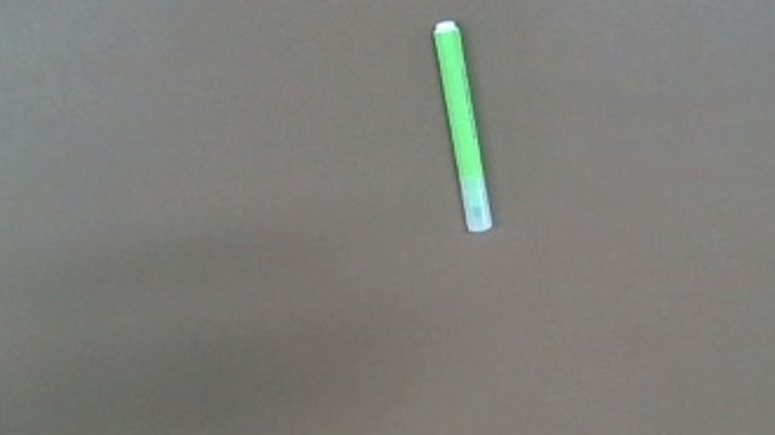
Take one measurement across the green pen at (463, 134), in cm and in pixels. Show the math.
True size ≈ 13.4 cm
Endpoints: (445, 21), (480, 231)
Size in the image = sqrt((480 - 445)^2 + (231 - 21)^2) = 213 px
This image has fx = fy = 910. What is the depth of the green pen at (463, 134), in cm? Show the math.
Distance = focal length * true size / size in the image = 910 * 13.4 / 213 = 57.2 cm
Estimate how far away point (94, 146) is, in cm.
58.5
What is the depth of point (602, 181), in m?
0.572
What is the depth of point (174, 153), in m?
0.583
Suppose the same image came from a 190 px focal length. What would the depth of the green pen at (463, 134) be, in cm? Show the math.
Distance = focal length * true size / size in the image = 190 * 13.4 / 213 = 12.0 cm
